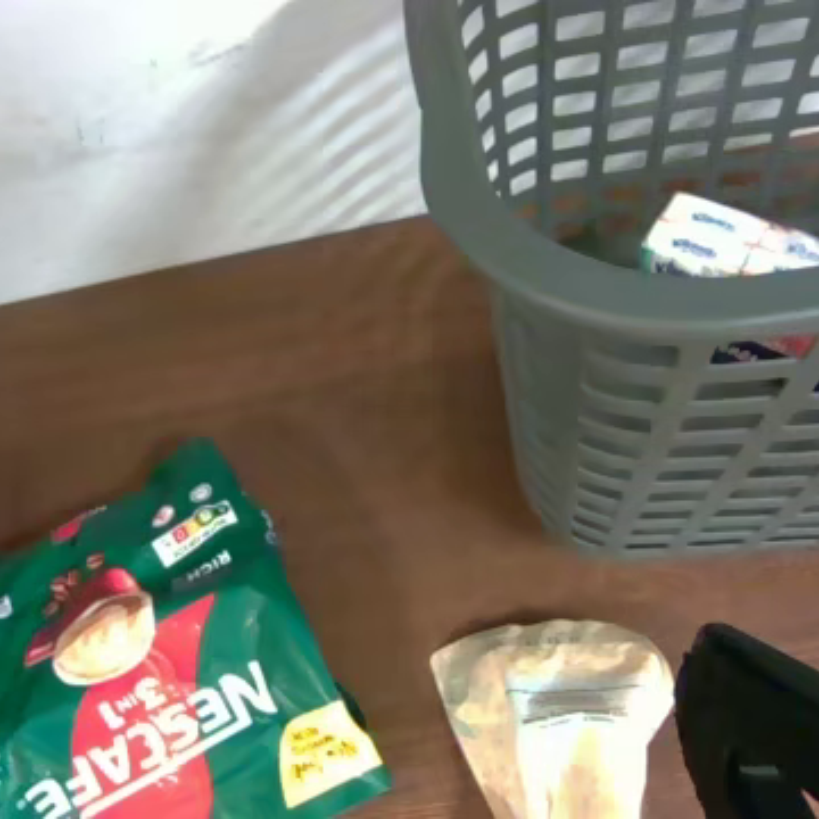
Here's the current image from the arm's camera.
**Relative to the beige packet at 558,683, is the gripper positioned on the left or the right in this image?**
Left.

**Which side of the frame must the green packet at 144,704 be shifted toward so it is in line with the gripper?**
Right.

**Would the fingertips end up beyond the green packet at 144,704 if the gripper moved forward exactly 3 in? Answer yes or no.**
No.

